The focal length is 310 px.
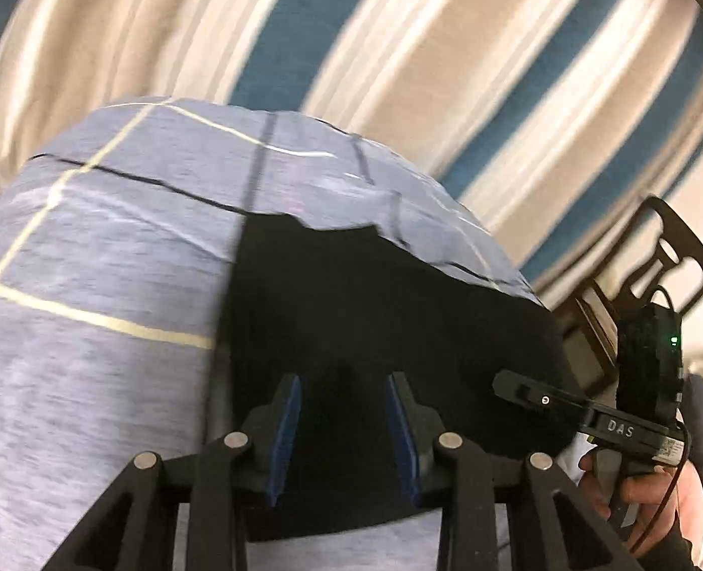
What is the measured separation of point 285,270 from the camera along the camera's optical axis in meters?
0.197

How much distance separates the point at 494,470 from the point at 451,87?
1.934ft

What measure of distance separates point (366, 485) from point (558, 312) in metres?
1.198

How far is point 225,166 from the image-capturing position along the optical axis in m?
0.264

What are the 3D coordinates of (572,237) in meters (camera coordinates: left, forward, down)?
(-0.713, 0.802, -0.164)

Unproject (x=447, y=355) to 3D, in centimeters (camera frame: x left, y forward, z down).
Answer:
(-7.1, 21.7, 5.2)

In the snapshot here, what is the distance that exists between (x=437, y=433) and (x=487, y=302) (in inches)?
9.59

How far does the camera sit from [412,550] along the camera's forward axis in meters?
0.117

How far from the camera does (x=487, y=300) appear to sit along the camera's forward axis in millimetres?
297

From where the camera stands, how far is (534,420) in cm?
21.0

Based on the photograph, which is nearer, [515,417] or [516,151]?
[515,417]

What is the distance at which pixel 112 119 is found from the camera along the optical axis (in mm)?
226

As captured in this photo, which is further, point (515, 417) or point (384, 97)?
point (384, 97)

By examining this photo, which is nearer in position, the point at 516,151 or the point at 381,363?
the point at 381,363

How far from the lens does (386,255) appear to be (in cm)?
26.0

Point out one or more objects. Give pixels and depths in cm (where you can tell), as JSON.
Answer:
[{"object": "curtain", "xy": [396, 46], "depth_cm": 44.6}, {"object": "dark chair", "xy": [668, 252]}, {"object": "blue checked sheet", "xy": [84, 257], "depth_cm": 13.4}]

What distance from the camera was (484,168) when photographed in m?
0.641

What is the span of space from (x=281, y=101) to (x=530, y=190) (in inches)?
24.85
